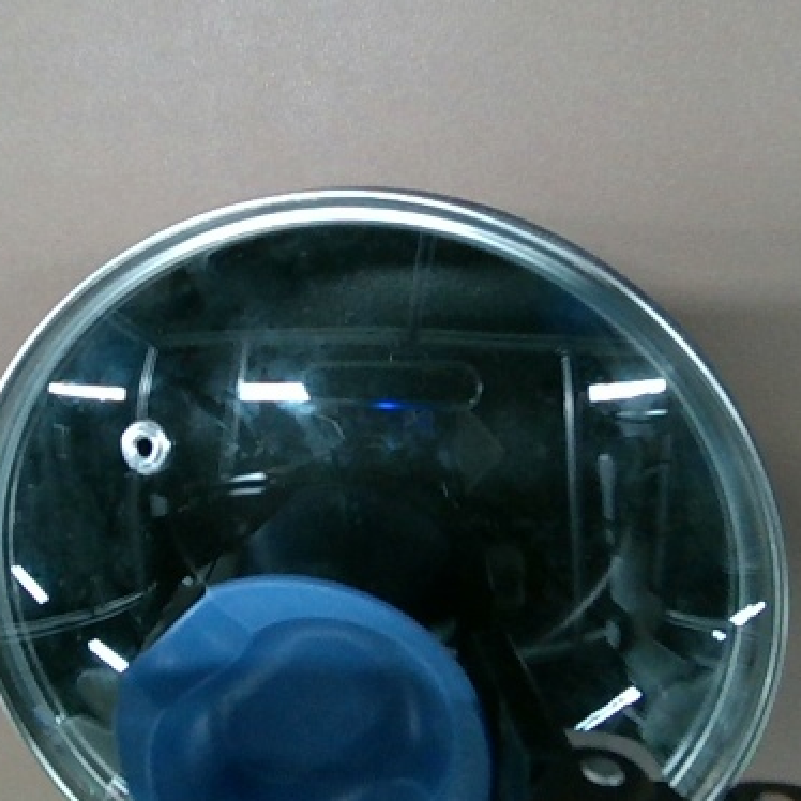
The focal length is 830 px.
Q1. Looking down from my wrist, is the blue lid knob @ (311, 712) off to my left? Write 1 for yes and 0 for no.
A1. 0

